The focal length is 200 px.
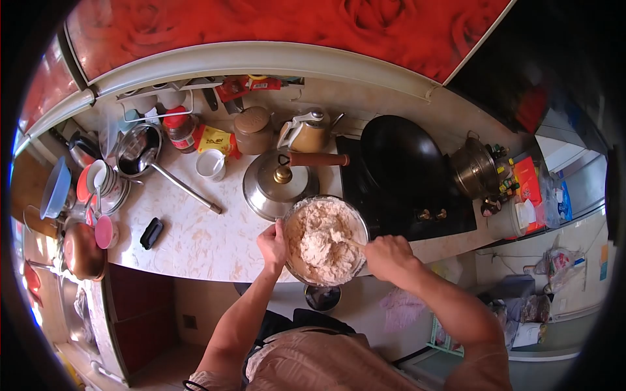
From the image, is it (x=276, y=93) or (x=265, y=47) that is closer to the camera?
(x=265, y=47)

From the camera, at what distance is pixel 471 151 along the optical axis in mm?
567

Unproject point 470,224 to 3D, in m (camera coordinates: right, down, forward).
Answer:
(0.748, 0.141, 0.766)

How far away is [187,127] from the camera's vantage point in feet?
1.67

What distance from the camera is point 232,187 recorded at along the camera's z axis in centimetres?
57.9

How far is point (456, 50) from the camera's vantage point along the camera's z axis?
11.9 centimetres

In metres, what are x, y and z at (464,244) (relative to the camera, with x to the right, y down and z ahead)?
(0.605, 0.204, 0.643)

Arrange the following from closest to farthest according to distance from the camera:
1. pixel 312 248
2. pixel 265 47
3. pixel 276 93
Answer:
pixel 265 47
pixel 312 248
pixel 276 93

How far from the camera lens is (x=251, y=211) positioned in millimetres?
570

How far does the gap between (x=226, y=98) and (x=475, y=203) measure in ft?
3.21

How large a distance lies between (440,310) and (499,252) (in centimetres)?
112.5

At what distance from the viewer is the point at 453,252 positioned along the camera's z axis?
64.0 cm

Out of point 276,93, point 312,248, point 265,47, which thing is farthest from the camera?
point 276,93

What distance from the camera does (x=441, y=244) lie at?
2.093 ft

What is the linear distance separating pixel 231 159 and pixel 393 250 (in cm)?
53.9

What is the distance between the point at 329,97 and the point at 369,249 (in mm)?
485

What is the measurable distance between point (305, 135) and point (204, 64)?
0.45 m

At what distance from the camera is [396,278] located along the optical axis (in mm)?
298

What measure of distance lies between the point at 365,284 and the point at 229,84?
1.24 m

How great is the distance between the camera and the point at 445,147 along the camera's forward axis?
74.8 cm

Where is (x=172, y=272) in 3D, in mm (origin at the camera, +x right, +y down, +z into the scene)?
(-448, 240, 468)

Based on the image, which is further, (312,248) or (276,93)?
(276,93)

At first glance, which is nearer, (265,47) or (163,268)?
(265,47)
